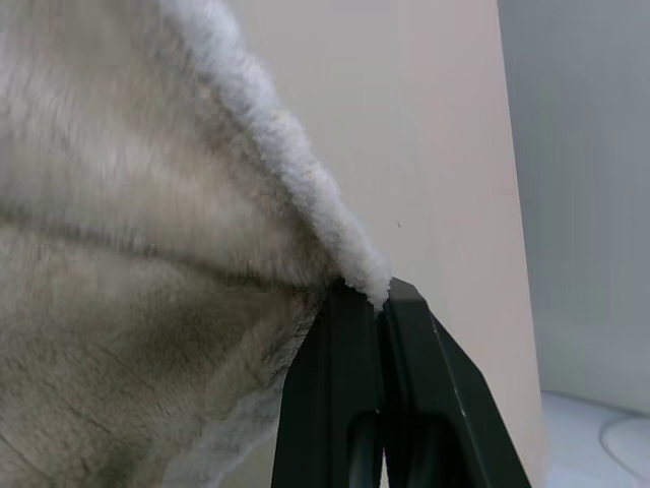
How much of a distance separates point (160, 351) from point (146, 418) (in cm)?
1.4

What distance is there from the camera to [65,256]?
73mm

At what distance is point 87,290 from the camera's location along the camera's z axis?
76mm

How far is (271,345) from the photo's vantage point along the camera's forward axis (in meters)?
0.089

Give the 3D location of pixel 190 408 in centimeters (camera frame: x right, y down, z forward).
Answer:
(-2.7, 3.4, 8.3)

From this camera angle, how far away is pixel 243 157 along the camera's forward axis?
7.7cm

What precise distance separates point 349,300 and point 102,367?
0.165 feet

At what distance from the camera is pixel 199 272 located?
8.2 cm

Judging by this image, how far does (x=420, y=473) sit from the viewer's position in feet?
0.204

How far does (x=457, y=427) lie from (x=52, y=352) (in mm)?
72

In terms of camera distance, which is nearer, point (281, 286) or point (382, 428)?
point (382, 428)

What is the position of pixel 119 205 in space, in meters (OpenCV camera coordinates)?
(-0.036, -0.007, 0.072)

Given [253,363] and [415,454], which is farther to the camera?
[253,363]

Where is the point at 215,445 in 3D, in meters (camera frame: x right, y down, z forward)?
(-0.022, 0.043, 0.084)

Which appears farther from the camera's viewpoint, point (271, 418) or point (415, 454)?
point (271, 418)

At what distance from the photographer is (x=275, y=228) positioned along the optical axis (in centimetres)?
8.3

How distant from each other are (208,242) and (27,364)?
0.039 metres

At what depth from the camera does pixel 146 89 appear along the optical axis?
0.069m

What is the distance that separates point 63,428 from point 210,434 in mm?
27

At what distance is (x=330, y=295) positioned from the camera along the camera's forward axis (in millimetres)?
75

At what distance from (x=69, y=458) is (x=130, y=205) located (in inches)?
1.91
